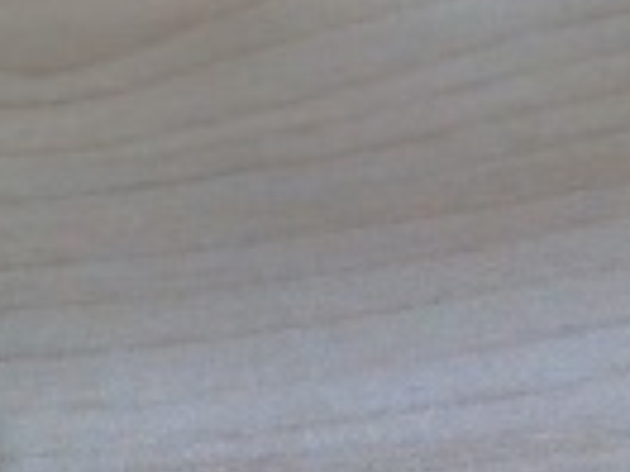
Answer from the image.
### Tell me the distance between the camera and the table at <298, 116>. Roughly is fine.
0.12 metres

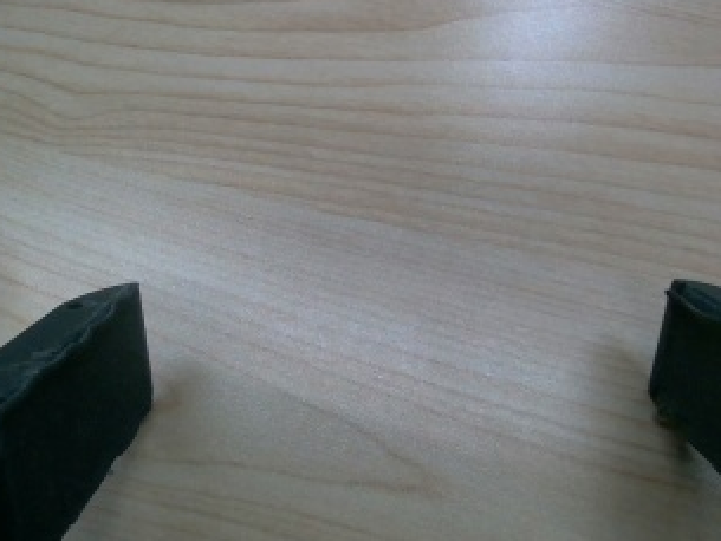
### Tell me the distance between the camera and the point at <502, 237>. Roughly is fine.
0.11 metres

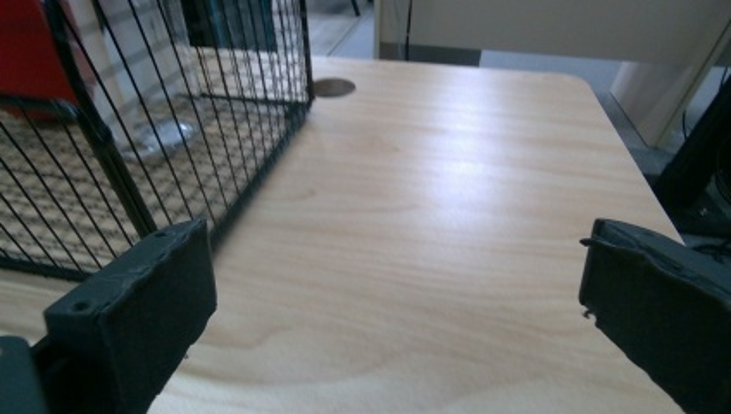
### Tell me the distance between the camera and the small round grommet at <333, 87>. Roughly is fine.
0.37 metres

